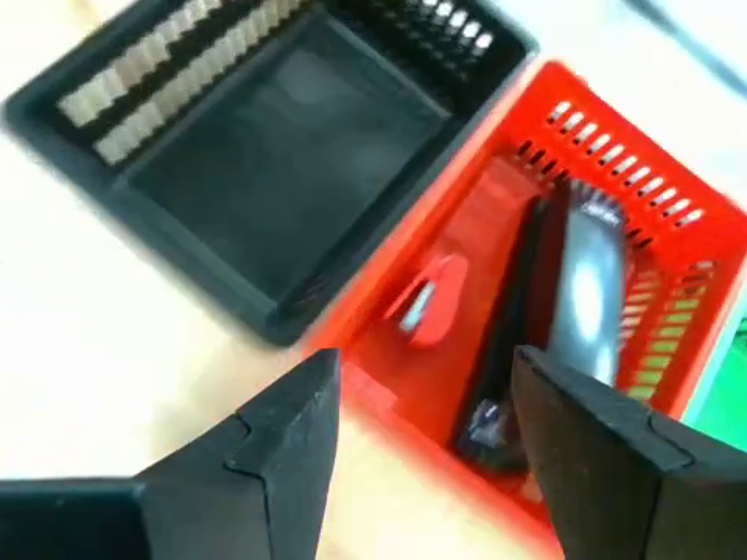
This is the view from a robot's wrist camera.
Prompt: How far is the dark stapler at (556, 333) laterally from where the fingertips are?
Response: 4.7 cm to the right

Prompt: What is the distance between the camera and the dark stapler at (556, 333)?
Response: approx. 16.9 cm

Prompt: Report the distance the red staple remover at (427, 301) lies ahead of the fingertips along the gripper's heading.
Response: approx. 9.3 cm

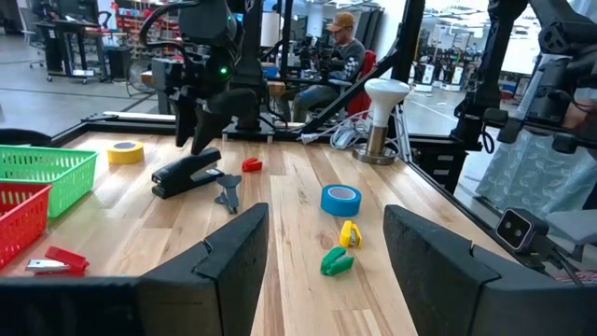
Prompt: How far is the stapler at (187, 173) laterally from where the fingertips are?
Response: 18.9 cm to the left

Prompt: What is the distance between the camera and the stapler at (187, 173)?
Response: approx. 47.1 cm

